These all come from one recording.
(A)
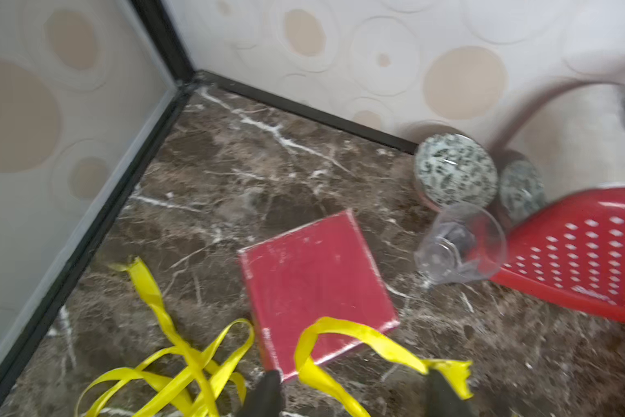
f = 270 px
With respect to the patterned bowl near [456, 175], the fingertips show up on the left side of the frame.
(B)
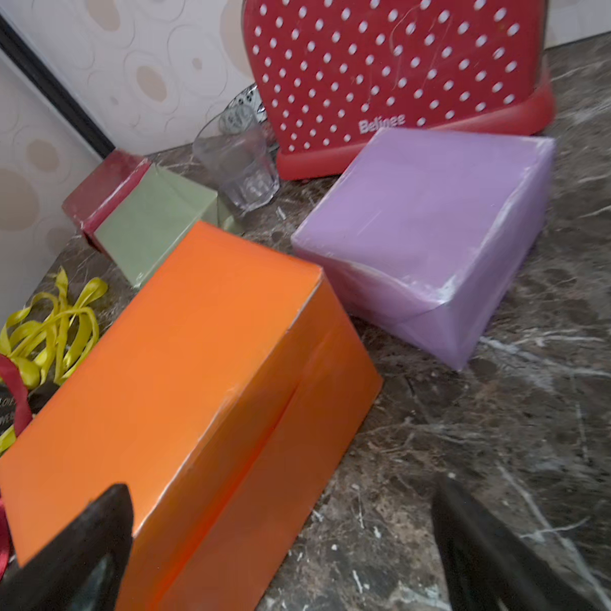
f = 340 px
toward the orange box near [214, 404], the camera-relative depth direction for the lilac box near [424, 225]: closer
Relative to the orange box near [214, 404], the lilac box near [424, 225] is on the right in the image.
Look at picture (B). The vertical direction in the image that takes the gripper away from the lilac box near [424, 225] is down.
